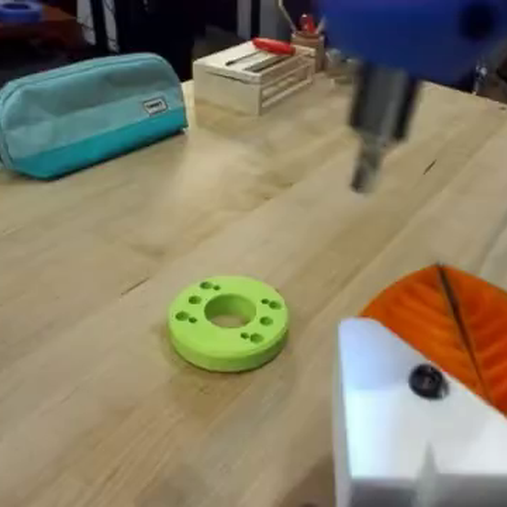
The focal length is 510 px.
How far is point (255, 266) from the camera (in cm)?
44.8
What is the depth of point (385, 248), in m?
0.493
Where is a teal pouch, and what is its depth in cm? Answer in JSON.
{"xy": [79, 114], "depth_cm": 53.3}
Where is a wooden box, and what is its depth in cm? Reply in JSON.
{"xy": [255, 73], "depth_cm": 68.3}
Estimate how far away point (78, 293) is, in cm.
40.0
